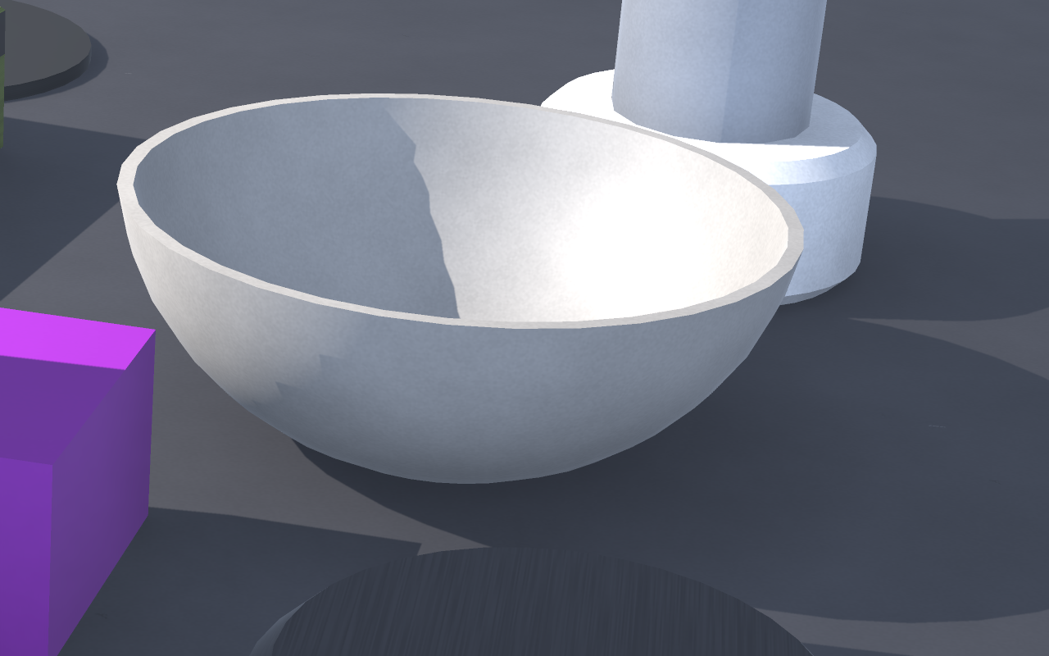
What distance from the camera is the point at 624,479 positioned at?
48.5 centimetres

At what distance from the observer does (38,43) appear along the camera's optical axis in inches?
27.63

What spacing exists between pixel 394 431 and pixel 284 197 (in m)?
0.102

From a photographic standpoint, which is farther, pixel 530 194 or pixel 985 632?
pixel 530 194

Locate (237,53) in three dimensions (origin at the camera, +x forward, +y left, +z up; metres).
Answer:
(0.725, 0.082, 0.078)

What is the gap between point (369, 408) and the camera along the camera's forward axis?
0.439m

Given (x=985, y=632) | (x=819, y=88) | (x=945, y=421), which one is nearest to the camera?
(x=985, y=632)

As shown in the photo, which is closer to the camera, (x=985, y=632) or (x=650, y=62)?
(x=985, y=632)

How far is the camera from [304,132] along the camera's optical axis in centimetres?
53.3

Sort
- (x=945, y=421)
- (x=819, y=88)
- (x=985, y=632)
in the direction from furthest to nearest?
(x=819, y=88), (x=945, y=421), (x=985, y=632)

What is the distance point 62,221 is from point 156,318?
0.061m

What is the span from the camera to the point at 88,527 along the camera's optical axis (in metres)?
0.412

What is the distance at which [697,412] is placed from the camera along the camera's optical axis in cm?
51.8

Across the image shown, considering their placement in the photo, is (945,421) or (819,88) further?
(819,88)

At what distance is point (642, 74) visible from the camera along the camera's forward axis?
57.5 cm

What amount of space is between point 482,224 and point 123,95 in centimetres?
17.2

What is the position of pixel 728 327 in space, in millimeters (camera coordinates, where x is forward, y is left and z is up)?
(450, -36, 0)

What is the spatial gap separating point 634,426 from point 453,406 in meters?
0.038

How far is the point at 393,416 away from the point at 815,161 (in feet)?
0.538

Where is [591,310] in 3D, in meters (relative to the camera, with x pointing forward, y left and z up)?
(0.530, -0.014, 0.004)

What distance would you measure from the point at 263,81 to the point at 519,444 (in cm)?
28.0

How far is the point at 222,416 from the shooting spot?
495 millimetres

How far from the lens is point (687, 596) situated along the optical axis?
0.368m
